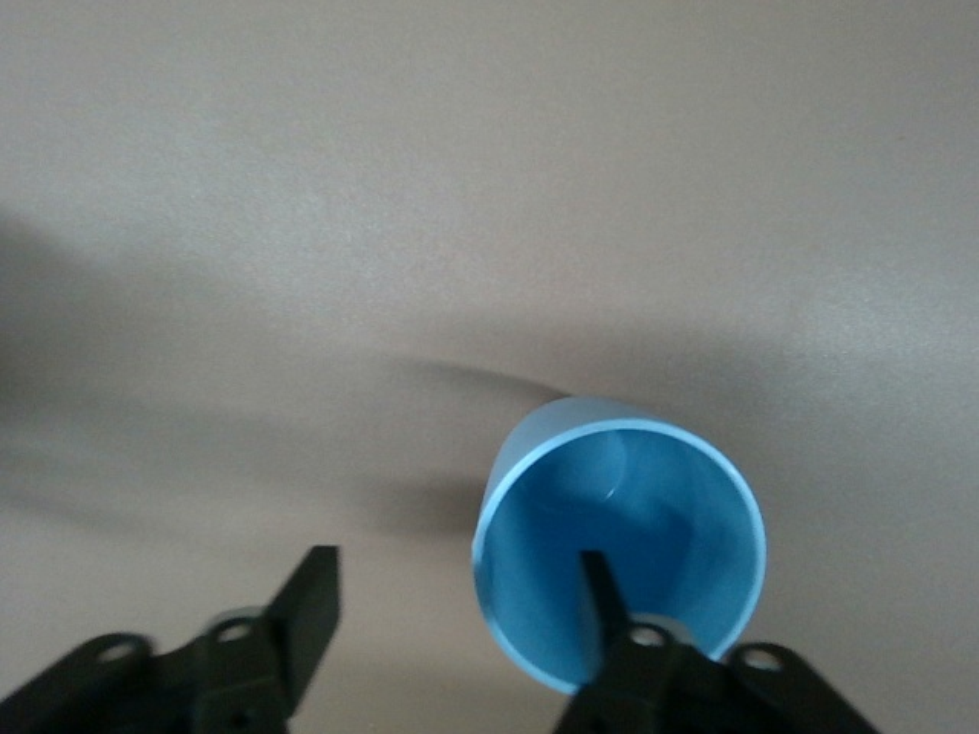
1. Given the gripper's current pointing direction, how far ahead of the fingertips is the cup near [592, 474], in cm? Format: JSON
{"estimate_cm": 10.0}
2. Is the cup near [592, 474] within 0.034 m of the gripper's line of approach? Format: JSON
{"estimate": false}
